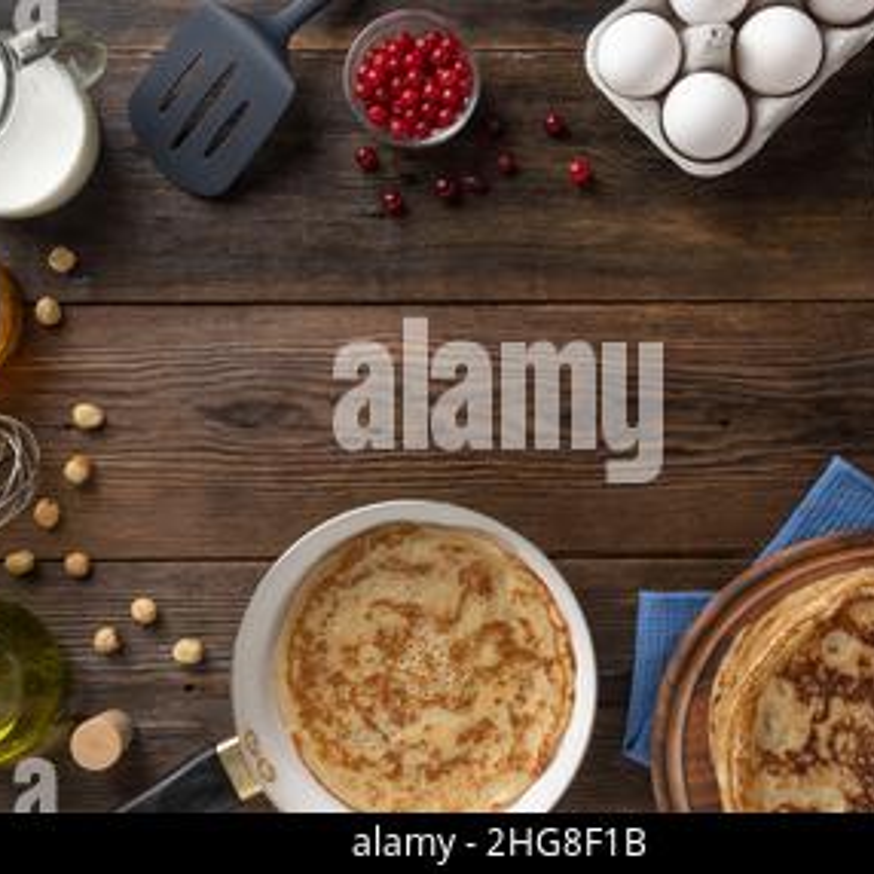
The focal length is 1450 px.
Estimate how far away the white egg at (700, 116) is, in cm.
107.6
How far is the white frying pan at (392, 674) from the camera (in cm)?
111.8
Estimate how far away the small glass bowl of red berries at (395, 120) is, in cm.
114.7
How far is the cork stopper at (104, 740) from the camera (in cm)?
112.8
